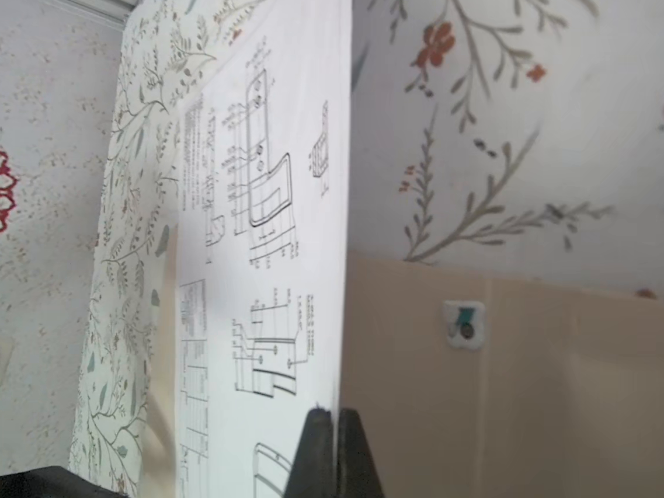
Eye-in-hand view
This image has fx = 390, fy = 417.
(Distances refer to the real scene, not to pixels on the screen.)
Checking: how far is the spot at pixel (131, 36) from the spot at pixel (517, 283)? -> About 17.9 inches
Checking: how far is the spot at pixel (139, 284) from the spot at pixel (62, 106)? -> About 11.6 inches
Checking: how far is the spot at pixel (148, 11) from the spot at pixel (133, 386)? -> About 12.5 inches
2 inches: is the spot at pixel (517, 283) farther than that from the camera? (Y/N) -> Y
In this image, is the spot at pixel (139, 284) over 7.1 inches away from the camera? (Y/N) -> Y
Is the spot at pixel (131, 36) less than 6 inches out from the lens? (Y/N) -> N
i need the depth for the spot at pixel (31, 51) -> About 17.2 inches
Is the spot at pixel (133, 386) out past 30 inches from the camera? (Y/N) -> N
